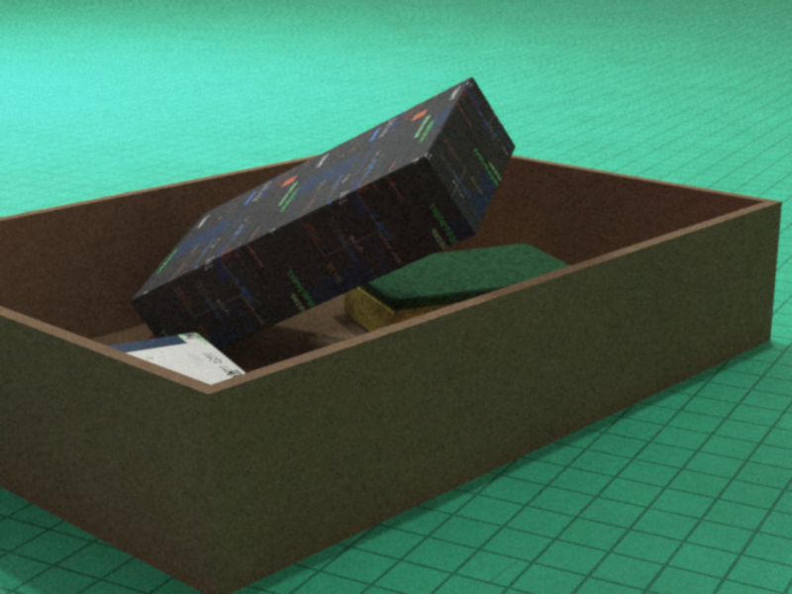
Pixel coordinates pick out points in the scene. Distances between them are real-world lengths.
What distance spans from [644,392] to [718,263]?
0.255 feet

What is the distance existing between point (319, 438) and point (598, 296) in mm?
170

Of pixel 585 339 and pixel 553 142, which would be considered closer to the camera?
pixel 585 339

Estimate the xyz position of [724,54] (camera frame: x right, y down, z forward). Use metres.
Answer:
(0.431, -0.318, 1.867)

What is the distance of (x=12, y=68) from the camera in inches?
67.91

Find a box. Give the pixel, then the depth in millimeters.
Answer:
[333,222], 632 millimeters

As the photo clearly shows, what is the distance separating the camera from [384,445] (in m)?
0.53

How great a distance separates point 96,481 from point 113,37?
5.277ft

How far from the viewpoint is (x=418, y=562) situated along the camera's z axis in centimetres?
51.1

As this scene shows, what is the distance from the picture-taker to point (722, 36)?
207.0 cm

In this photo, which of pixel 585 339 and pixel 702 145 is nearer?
pixel 585 339

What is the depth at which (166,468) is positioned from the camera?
0.49 meters

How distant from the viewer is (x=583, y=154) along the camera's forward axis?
1.23 meters

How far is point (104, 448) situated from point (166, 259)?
217 mm

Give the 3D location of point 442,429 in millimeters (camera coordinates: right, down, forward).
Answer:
(18, 52, 558)

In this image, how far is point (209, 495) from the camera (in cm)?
47.4

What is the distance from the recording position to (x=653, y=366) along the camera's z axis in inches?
26.28

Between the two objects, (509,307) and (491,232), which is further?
(491,232)
